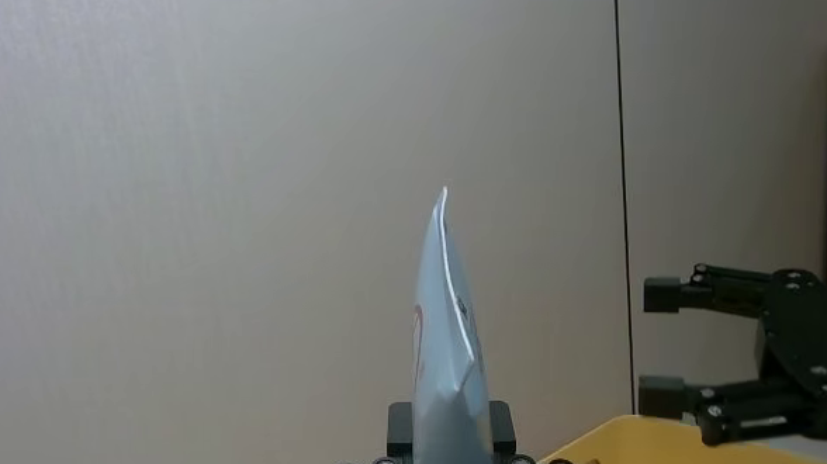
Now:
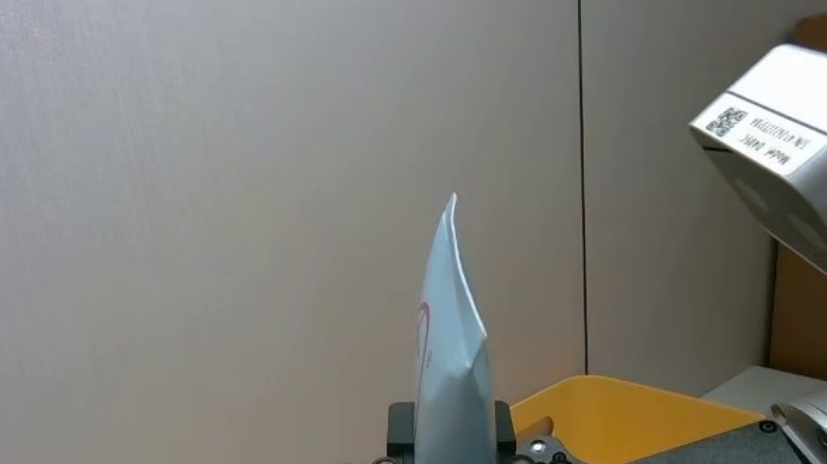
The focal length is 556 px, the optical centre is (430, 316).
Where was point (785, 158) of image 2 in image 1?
moved
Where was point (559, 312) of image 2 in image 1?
[603, 352]
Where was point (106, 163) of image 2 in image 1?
[150, 236]
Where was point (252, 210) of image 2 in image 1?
[293, 271]
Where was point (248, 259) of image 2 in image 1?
[290, 320]
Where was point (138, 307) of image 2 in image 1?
[183, 375]
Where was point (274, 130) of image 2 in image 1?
[314, 190]
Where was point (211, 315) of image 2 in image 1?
[255, 378]
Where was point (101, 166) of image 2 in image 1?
[146, 239]
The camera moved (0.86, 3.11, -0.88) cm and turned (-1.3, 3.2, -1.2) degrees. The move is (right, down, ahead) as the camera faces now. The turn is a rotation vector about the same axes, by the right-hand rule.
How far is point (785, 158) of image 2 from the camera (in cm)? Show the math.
Match in image 1: it moved, so can't triangulate
Depth: about 9.5 cm
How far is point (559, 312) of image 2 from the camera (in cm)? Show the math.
Match in image 1: (603, 352)
Lens distortion: small
Corrected for the turn = (603, 352) rotated by (1.3, -3.2, 1.2) degrees = (569, 342)
Shift in y = 342 - 312 = 30 px
Pixels from centre = 342 - 316 = 26 px
Depth = (focal length * move down - pixels from centre * move ahead) / shift = (556 * 3.11 - 26 * (-0.88)) / 30 = (1729.16 - (-22.88)) / 30 = 1752.04 / 30 = 58.4 cm
